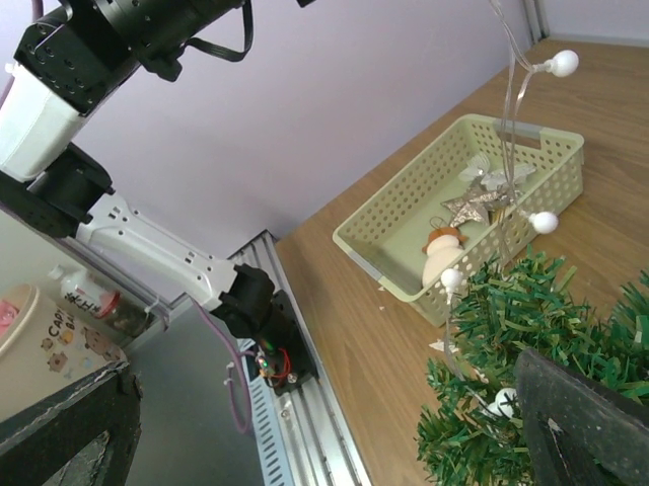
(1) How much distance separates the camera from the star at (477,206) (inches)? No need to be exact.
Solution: 23 in
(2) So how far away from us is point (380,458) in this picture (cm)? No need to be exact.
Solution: 44 cm
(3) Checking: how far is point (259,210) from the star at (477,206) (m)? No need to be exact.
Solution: 0.46 m
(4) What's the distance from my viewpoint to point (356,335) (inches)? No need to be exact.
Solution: 22 in
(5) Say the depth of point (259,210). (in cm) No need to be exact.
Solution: 86 cm
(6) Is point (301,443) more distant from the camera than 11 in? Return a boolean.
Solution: True
